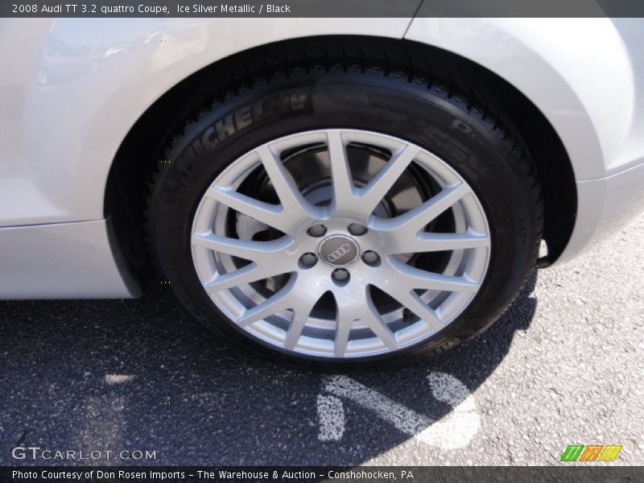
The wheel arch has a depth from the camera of 1.4 metres.
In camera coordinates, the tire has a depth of 1.4 metres.
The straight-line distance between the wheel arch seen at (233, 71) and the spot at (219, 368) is 0.6 metres.
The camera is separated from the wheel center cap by 1.6 metres.
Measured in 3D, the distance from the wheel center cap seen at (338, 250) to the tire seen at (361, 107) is 0.3 metres.
